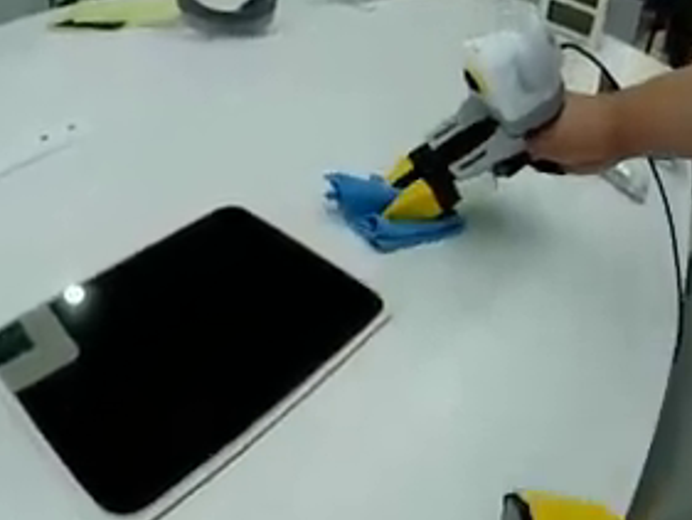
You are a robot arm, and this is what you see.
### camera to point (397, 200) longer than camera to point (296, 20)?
no

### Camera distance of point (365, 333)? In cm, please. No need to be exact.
34 centimeters from the camera.

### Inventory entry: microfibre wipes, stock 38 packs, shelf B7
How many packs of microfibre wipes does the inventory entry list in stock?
38 packs

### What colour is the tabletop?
White

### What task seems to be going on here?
Someone seems to be using a hand-held gripper to wipe the table with a cloth.

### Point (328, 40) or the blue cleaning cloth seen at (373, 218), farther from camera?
Point (328, 40) is deeper.

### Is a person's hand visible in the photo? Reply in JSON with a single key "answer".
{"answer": "yes"}

